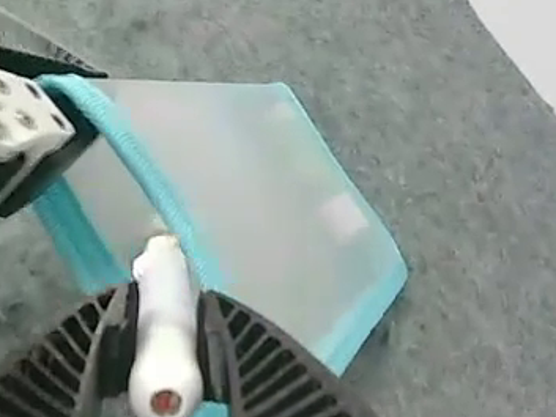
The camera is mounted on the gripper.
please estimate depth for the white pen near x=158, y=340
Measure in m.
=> 0.122 meters
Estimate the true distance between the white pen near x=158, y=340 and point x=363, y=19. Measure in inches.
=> 14.6 inches
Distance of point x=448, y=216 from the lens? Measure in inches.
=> 16.2 inches
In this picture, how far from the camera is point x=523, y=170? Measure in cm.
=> 45.0 centimeters
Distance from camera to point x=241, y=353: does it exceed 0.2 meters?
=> nope
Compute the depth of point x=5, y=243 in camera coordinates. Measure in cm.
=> 30.5 centimeters
